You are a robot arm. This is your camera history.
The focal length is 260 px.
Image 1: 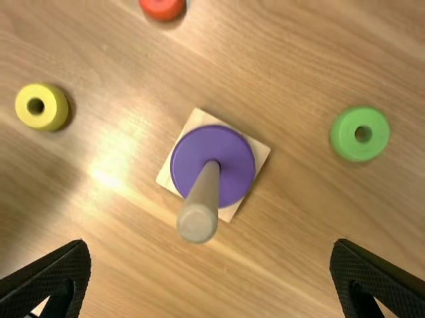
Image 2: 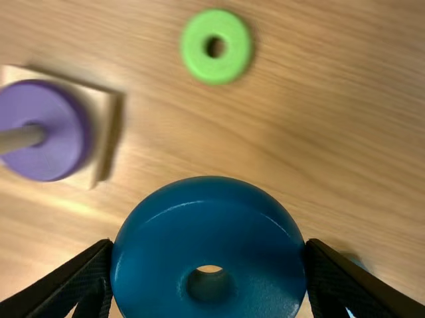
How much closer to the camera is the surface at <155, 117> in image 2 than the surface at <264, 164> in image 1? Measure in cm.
4.5 cm
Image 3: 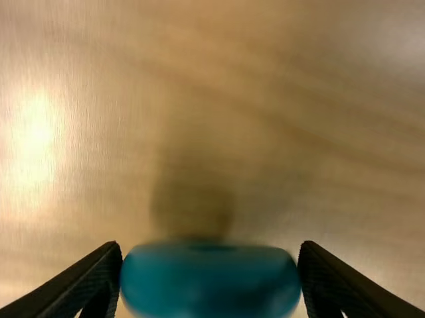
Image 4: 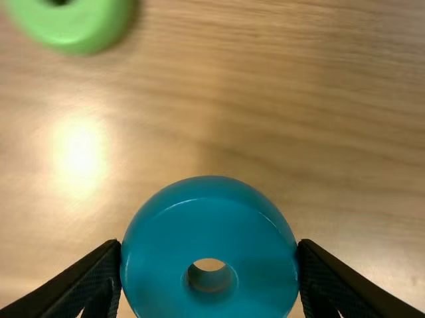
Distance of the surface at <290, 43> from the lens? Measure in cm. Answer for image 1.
25.6 cm
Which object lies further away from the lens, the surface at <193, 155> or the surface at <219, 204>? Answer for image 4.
The surface at <193, 155>
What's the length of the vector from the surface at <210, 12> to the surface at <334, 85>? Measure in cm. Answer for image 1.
14.4 cm
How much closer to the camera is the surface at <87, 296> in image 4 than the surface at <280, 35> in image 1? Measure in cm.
18.6 cm
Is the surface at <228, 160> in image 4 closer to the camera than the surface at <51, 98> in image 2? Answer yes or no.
Yes
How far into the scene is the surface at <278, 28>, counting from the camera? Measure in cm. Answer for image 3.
10.8 cm
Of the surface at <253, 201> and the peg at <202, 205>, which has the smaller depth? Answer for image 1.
The peg at <202, 205>
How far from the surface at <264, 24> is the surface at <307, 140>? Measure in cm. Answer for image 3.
5.6 cm
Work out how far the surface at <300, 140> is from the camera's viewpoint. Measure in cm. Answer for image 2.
22.4 cm
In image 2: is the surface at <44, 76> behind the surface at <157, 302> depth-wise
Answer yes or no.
Yes
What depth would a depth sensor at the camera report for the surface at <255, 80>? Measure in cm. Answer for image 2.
21.2 cm
